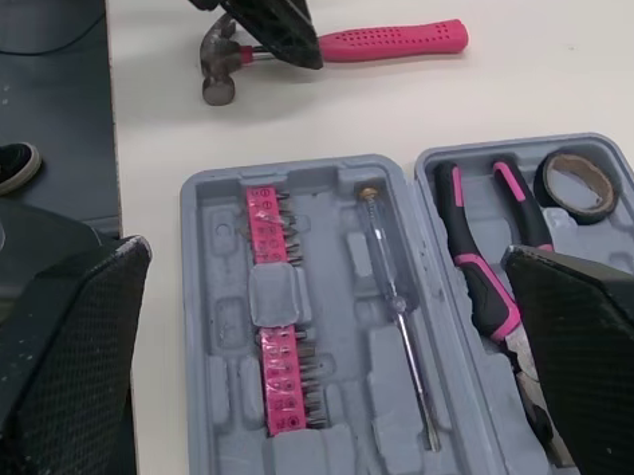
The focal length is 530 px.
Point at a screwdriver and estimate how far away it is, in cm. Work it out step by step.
Pixel: (377, 240)
Edge pixels: (364, 190), (434, 451)
Span in the image = √((434 − 364)² + (451 − 190)²) = 270 px
Real span ≈ 13.3 cm
Depth = focal length × real span / span in the image = 530 × 13.3 / 270 = 26.1 cm
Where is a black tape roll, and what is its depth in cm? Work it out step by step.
Pixel: (564, 163)
Edge pixels: (539, 167), (615, 207)
Span in the image = √((615 − 539)² + (207 − 167)²) = 86 px
Real span ≈ 4.5 cm
Depth = focal length × real span / span in the image = 530 × 4.5 / 86 = 27.7 cm
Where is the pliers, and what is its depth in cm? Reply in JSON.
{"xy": [496, 317], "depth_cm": 25.0}
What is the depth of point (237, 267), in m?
0.272
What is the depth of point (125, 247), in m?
0.092
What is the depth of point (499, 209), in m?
0.284
